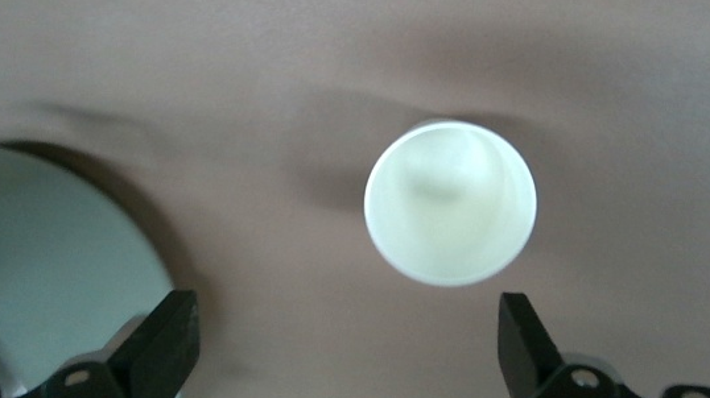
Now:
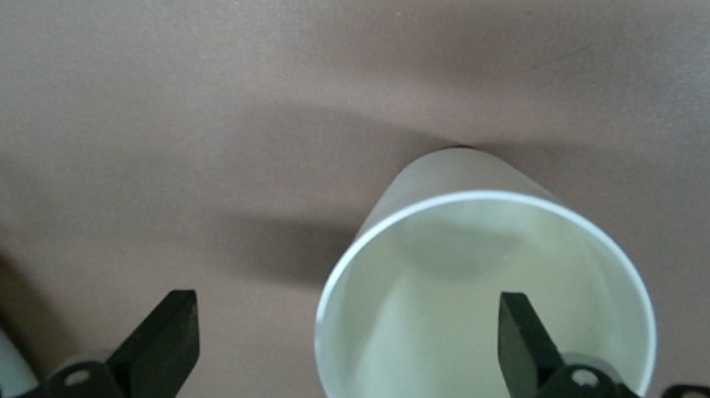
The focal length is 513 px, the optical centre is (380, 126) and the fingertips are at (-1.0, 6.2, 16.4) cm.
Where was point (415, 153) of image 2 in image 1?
[415, 121]
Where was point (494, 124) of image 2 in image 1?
[464, 104]
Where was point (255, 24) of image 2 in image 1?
[317, 39]
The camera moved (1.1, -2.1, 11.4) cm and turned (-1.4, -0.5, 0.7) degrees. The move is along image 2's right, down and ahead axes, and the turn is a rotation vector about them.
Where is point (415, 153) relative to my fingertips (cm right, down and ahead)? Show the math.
Same point in image 1: (415, 121)
Lens distortion: small
Corrected for the turn = (415, 121) rotated by (1.4, 0.5, -0.7) degrees = (419, 108)
Shift in y = 108 - 153 = -45 px
Pixels from centre = 108 - 126 = -18 px
Depth = (focal length * move down - pixels from centre * move ahead) / shift = (513 * (-2.1) - (-18) * 11.4) / (-45) = (-1077.3 - (-205.2)) / (-45) = -872.1 / (-45) = 19.4 cm
Right of the camera = (x - centre x) * depth / focal length = (415 - 380) * 19.4 / 513 = 1.3 cm
Down from the camera = (y - centre y) * depth / focal length = (153 - 126) * 19.4 / 513 = 1.0 cm
Offset = (right, down, depth) - fingertips = (1.3, 1.0, 19.4) - (-1.0, 6.2, 16.4) = (2.3, -5.2, 3.0) cm
Would closing now pinch that exact spot? no
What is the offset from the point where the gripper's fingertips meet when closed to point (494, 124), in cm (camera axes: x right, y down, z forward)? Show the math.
Same point in image 1: (464, 104)
Lens distortion: small
Corrected for the turn = (464, 104) rotated by (1.4, 0.5, -0.7) degrees = (468, 90)
Shift in y = 90 - 124 = -34 px
Pixels from centre = 90 - 126 = -36 px
Depth = (focal length * move down - pixels from centre * move ahead) / shift = (513 * (-2.1) - (-36) * 11.4) / (-34) = (-1077.3 - (-410.4)) / (-34) = -666.9 / (-34) = 19.6 cm
Right of the camera = (x - centre x) * depth / focal length = (494 - 380) * 19.6 / 513 = 4.4 cm
Down from the camera = (y - centre y) * depth / focal length = (124 - 126) * 19.6 / 513 = -0.1 cm
Offset = (right, down, depth) - fingertips = (4.4, -0.1, 19.6) - (-1.0, 6.2, 16.4) = (5.4, -6.3, 3.2) cm
Would closing now pinch that exact spot? no
